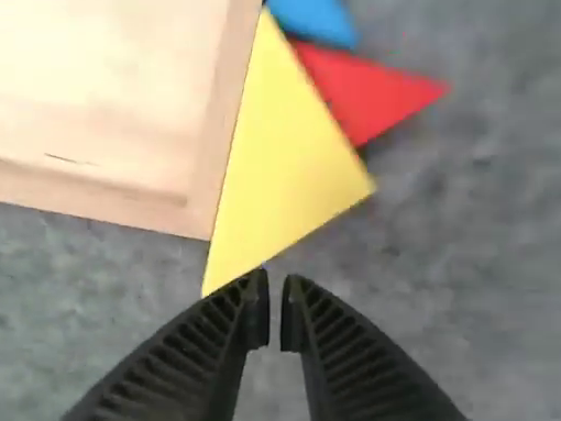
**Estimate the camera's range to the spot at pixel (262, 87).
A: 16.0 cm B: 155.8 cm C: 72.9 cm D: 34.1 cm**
A: 16.0 cm

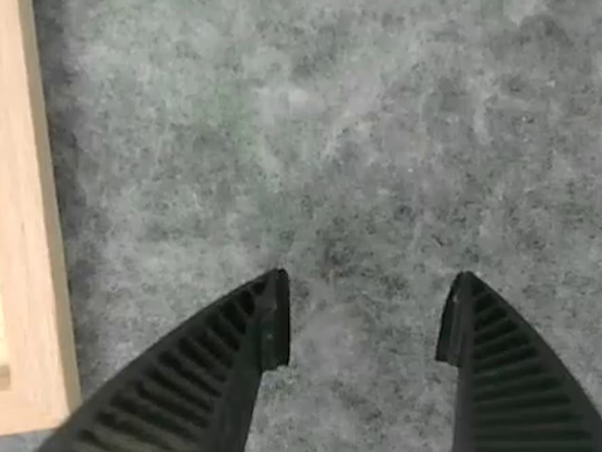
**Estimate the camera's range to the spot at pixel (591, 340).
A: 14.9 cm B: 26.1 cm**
A: 14.9 cm

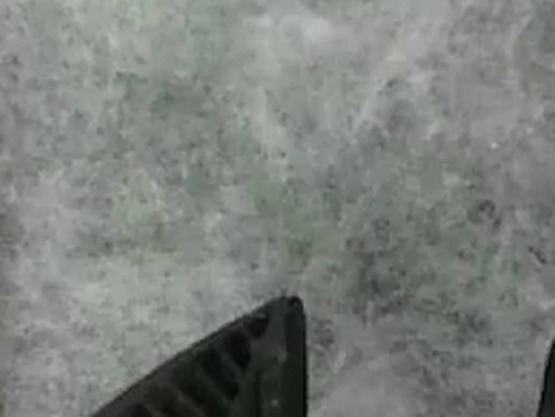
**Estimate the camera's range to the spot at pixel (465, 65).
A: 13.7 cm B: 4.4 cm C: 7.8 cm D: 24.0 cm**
A: 13.7 cm

